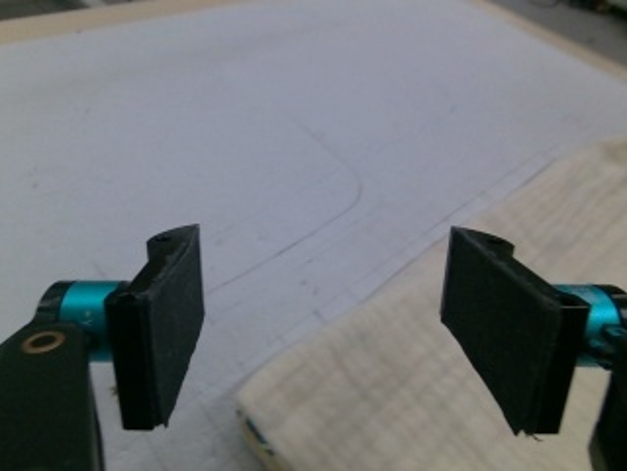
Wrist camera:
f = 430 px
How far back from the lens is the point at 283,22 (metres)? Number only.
0.360
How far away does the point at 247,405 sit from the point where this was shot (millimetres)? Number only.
140
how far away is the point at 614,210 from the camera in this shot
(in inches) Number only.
10.3
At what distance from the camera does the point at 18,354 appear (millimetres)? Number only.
58
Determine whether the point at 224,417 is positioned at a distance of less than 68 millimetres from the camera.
No.
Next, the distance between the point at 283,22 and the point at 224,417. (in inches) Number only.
12.8
